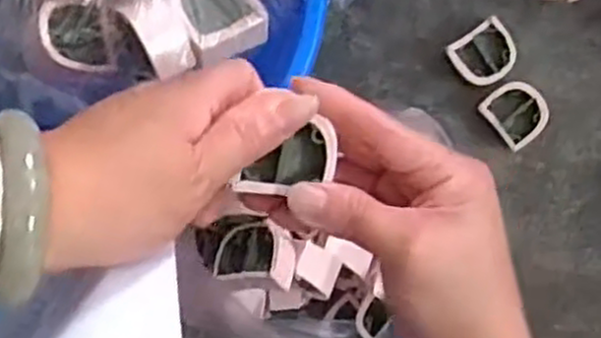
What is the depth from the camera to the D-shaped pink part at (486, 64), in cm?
57.3
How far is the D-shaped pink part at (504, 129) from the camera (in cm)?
57.3
